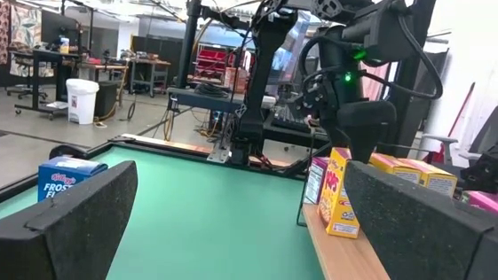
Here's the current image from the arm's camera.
The yellow cereal box near (439, 181) is positioned to the gripper's right.
In the gripper's forward direction, the gap from the tips to the yellow cereal box near (439, 181) measures 10 inches.
In the eye-in-hand camera, the up/down gap between the gripper's aim and the yellow cereal box near (439, 181) is 6 inches down.
